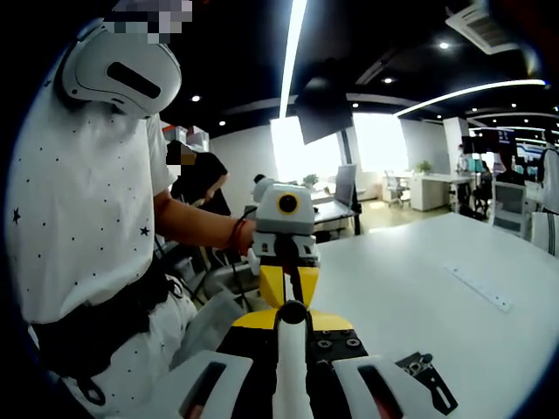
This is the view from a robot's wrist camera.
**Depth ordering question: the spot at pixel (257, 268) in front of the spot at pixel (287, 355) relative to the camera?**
yes

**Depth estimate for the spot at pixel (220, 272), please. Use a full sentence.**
From the lens, the spot at pixel (220, 272) is about 116 cm away.

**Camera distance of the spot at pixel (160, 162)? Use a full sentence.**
The camera depth at the spot at pixel (160, 162) is 28 cm.

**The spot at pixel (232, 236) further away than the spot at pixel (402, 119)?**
no

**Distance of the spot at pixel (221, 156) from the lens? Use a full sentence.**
From where the picture was taken, the spot at pixel (221, 156) is about 444 cm away.

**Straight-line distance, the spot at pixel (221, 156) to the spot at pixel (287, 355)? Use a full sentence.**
Measured point to point, the spot at pixel (221, 156) and the spot at pixel (287, 355) are 491 cm apart.

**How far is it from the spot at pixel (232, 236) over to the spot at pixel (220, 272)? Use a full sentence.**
The distance separating the spot at pixel (232, 236) and the spot at pixel (220, 272) is roughly 94 cm.

